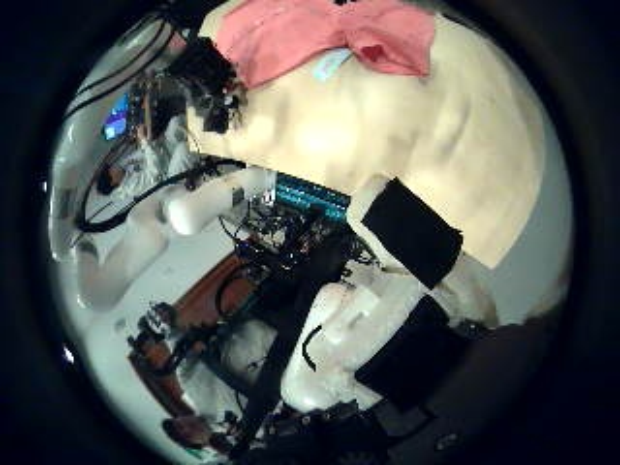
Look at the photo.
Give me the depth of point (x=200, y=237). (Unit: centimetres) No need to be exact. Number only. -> 170
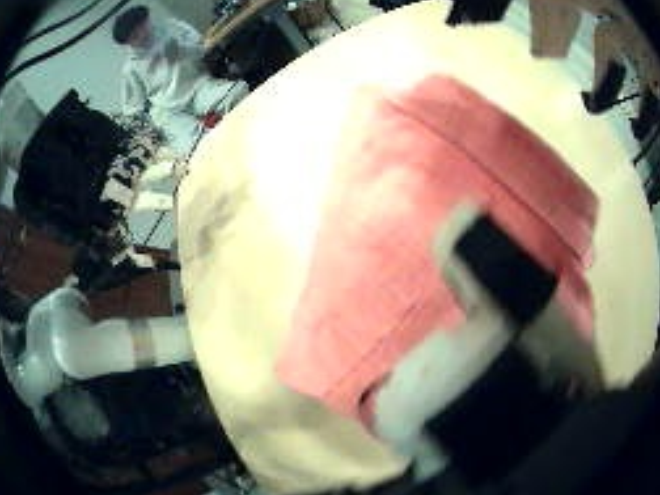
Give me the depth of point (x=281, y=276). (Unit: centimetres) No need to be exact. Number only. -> 24
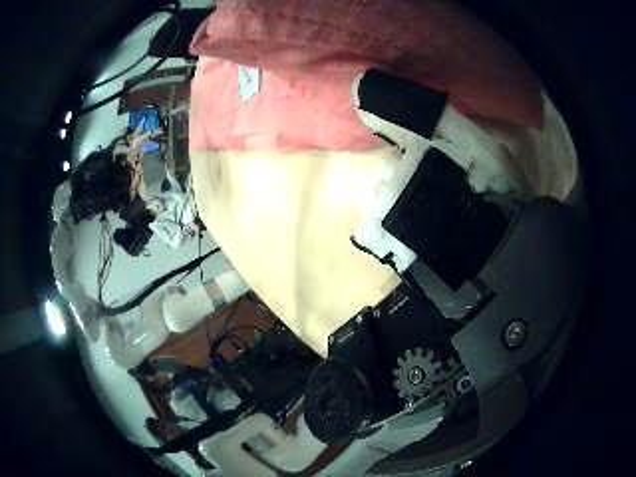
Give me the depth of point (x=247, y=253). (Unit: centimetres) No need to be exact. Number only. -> 31
